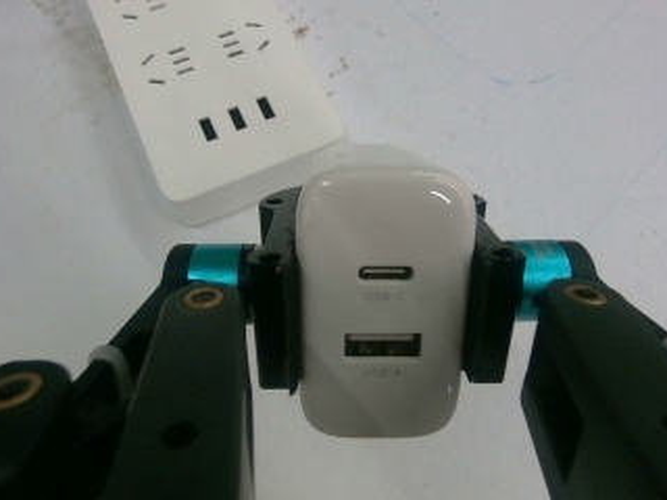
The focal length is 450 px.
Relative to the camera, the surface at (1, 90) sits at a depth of 24 cm.
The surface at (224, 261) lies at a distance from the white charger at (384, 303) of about 3 cm.
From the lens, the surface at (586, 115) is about 25 cm away.
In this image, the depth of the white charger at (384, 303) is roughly 9 cm.
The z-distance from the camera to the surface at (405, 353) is 9 cm.
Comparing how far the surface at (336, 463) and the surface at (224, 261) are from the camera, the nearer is the surface at (224, 261).
